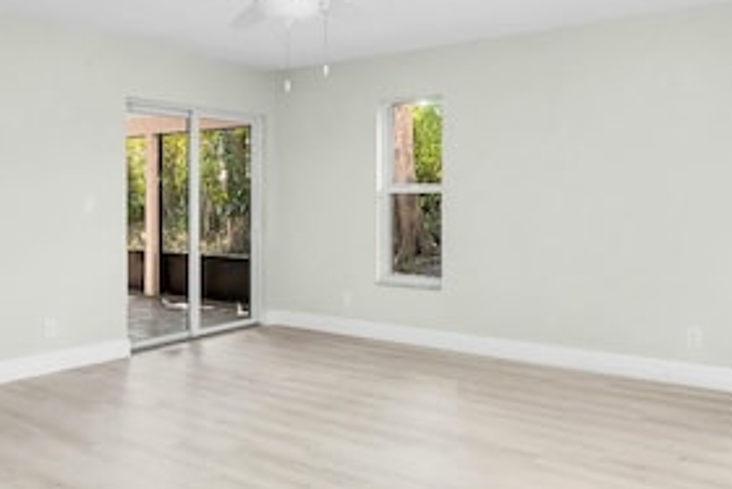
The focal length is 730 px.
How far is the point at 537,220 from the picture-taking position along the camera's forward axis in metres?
5.51

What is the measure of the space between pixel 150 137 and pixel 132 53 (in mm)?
1399

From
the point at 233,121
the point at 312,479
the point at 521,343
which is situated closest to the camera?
the point at 312,479

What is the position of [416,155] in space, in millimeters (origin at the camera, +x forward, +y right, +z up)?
(6408, 460, 803)

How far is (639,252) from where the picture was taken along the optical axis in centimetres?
505

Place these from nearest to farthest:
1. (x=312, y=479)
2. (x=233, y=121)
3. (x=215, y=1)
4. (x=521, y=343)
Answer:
(x=312, y=479) < (x=215, y=1) < (x=521, y=343) < (x=233, y=121)

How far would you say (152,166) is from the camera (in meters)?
7.15

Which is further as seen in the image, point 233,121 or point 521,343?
point 233,121

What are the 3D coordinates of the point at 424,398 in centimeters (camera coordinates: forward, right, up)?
(461, 37, -96)

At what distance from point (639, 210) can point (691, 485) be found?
227 cm

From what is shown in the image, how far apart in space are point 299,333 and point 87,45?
307 centimetres

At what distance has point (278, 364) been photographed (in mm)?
5502

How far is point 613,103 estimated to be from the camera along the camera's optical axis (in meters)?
5.10

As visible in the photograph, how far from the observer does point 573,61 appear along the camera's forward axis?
5.27 meters

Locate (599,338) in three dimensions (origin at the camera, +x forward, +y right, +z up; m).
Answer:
(5.25, 1.69, -0.66)

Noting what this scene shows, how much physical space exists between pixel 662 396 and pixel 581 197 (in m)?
1.49

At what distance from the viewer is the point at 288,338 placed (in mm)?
6520

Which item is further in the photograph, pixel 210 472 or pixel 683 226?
pixel 683 226

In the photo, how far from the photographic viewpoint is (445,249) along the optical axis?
19.9 ft

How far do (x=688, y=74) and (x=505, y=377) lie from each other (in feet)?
7.91

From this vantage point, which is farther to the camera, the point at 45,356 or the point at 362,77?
the point at 362,77

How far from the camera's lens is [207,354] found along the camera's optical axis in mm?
5868

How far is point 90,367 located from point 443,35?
12.0 feet
